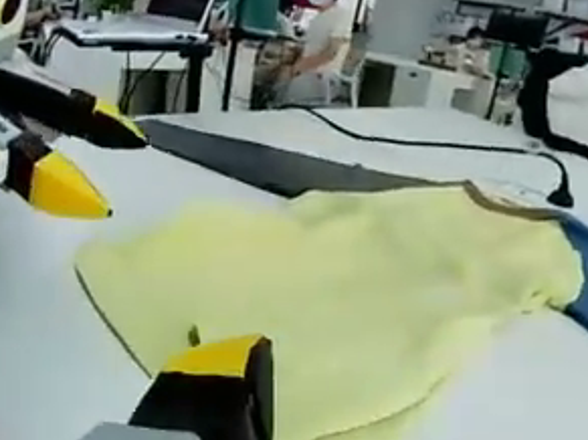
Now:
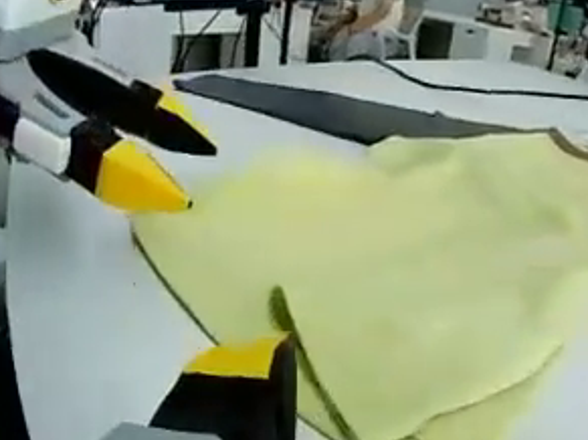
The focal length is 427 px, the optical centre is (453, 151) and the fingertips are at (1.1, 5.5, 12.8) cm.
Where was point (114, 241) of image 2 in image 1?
[60, 278]
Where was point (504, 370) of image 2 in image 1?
[385, 401]
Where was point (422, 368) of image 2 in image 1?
[313, 396]
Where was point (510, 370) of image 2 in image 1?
[390, 402]
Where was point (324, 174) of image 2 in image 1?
[247, 222]
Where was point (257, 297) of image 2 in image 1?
[180, 334]
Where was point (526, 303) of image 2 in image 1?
[412, 345]
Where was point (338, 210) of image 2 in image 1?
[255, 259]
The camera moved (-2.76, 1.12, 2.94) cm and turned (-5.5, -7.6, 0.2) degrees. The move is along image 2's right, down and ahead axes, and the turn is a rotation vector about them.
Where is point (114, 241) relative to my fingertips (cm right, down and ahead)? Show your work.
Same point in image 1: (60, 278)
Lens distortion: too large to triangulate
Depth by eye ≈ 17.0 cm
Right of the camera ≈ -18.1 cm
Down from the camera ≈ 4.8 cm
Offset = (right, down, depth) - fingertips = (-18.1, 4.8, 17.0) - (1.1, 5.5, 12.8) = (-19.2, -0.7, 4.2) cm
Between the fingers? no
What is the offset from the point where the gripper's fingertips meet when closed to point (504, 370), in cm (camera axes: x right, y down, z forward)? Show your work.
Same point in image 1: (385, 401)
Lens distortion: too large to triangulate
Depth by eye ≈ 15.1 cm
Right of the camera ≈ 2.0 cm
Down from the camera ≈ 8.6 cm
Offset = (right, down, depth) - fingertips = (2.0, 8.6, 15.1) - (1.1, 5.5, 12.8) = (0.9, 3.1, 2.3) cm
Between the fingers? no
